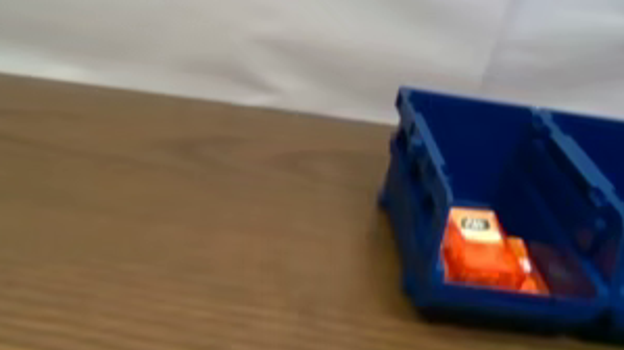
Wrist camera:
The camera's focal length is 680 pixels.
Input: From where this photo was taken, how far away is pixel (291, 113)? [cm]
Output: 62.4 cm
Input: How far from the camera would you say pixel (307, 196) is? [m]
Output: 0.497 m
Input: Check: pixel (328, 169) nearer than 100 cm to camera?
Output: yes
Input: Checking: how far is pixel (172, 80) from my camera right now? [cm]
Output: 59.4 cm
